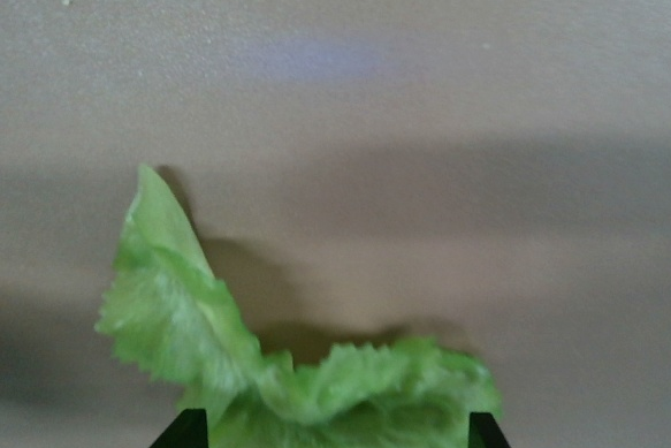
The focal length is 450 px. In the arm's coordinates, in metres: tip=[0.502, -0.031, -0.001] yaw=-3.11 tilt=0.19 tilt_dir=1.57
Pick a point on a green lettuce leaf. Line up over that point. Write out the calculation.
Green lettuce leaf: pixel (347, 445)
Spot straight below the gripper: (341, 422)
Offset right in the image ≈ 0.002 m
Offset up in the image ≈ -0.008 m
Image right, in the arm's axes = (cos(yaw), sin(yaw)) = (cos(-3.11), sin(-3.11)) = (-1.000, -0.032)
Image up, in the arm's axes = (-sin(yaw), cos(yaw)) = (0.032, -1.000)
Move = offset right × image right + offset up × image up = 0.002 × (-1.000, -0.032) + (-0.008) × (0.032, -1.000) = (-0.002, 0.008) m
Goal = tip + move = (0.502, -0.031) + (-0.002, 0.008) = (0.500, -0.023) m
Length of the move = √((-0.002)² + 0.008²) = 0.008 m
Lined up before the move (within 0.02 m)? 0.008 < 0.02, so yes
